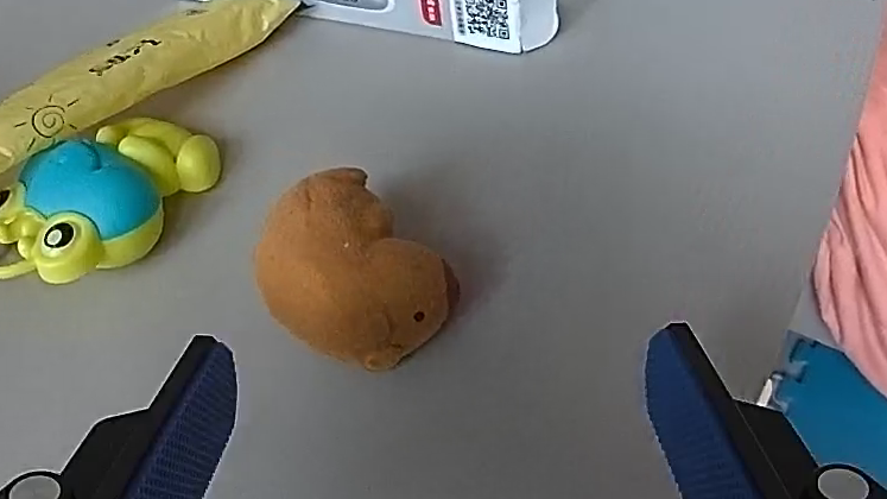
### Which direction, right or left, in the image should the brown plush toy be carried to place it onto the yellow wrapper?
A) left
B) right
A) left

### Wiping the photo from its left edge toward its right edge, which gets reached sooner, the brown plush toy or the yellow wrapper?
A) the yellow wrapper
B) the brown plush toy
A) the yellow wrapper

